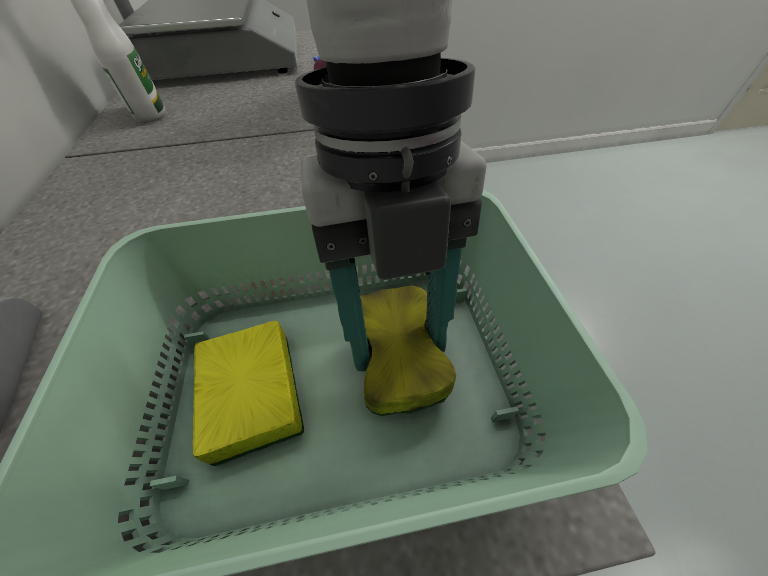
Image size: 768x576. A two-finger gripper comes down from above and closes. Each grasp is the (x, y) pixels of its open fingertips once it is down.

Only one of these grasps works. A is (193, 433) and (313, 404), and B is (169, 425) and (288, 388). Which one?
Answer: A

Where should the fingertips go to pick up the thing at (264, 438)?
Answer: [[194, 460], [312, 402]]

